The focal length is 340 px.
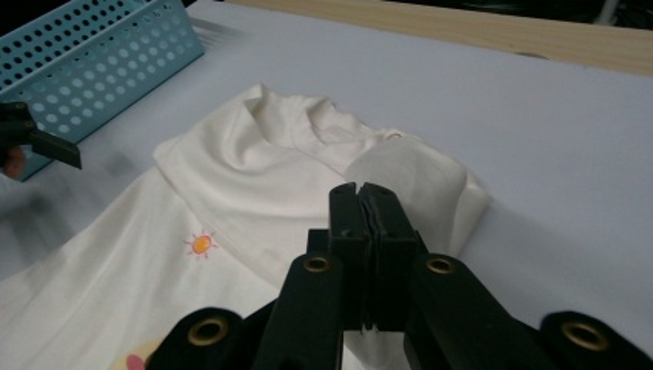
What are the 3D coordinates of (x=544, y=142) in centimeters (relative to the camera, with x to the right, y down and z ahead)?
(14.8, -2.9, 22.6)

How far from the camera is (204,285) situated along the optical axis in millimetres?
223

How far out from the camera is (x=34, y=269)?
0.282 metres

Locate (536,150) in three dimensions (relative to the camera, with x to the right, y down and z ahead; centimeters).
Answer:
(14.2, -2.3, 22.4)

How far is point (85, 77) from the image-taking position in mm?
371

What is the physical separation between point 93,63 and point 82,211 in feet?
0.566

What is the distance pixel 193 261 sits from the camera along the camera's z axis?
23.8 cm

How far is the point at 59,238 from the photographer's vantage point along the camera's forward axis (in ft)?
0.987

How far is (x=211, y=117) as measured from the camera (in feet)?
0.972

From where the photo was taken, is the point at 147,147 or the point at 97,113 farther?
the point at 97,113

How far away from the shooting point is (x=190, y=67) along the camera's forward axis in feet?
1.469

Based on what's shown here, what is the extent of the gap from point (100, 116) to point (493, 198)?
431mm

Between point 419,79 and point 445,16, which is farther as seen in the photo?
point 445,16

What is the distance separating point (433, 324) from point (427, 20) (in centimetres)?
42.4

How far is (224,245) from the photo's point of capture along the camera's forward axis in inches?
9.40

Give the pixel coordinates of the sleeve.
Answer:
(408, 181)

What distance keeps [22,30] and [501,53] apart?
607mm

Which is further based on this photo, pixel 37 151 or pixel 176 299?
pixel 37 151
